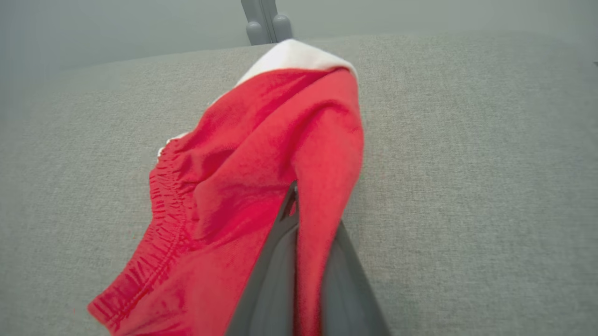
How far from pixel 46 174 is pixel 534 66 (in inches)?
16.76

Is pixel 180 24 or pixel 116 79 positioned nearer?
pixel 116 79

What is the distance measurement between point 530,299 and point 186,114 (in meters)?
0.27

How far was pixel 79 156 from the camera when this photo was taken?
7.40 inches

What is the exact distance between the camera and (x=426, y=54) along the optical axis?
199 millimetres

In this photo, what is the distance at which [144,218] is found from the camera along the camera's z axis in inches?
6.23

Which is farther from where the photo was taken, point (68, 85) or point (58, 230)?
point (68, 85)

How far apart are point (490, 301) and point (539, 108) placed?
0.15m

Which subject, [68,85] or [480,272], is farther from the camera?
[68,85]

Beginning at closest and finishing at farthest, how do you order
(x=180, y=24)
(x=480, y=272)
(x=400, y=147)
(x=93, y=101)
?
(x=480, y=272), (x=400, y=147), (x=93, y=101), (x=180, y=24)

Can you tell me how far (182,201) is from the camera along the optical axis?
156 millimetres

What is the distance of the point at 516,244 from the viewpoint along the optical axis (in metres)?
0.13

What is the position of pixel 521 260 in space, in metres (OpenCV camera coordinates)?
(0.128, 0.044, 0.127)

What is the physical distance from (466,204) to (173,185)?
196 millimetres

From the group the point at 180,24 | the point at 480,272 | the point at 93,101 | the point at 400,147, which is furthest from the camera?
the point at 180,24

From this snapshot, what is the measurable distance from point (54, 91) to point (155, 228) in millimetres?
228

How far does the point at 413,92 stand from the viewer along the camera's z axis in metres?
0.18

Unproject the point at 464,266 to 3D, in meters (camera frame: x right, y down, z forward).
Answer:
(0.095, 0.047, 0.129)

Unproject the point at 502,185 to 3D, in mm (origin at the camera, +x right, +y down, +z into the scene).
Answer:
(132, 0, 145)

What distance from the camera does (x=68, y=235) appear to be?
0.16 metres

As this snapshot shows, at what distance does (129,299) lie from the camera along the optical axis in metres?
0.14

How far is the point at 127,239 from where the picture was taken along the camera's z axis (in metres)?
0.15

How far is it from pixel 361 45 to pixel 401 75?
53mm
